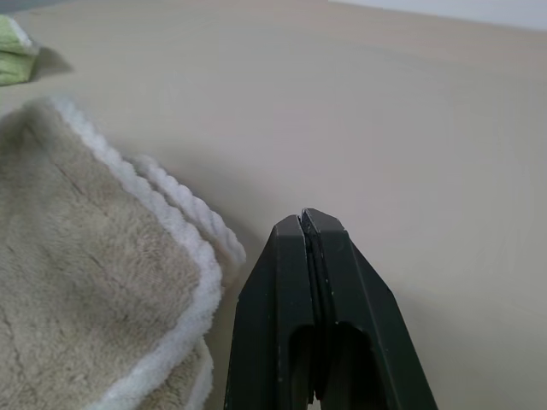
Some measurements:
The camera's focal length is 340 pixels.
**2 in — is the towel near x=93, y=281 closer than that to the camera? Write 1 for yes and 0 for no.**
0

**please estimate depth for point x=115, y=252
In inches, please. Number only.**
4.3

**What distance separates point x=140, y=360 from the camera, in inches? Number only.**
3.4

